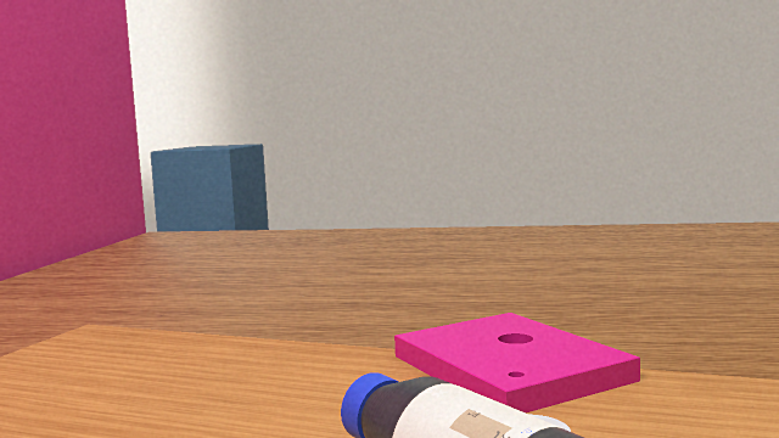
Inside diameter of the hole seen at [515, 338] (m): 0.021
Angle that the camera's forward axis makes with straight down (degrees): 82
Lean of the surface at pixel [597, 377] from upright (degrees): 0
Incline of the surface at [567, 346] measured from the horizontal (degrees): 0
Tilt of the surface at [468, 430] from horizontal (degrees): 33
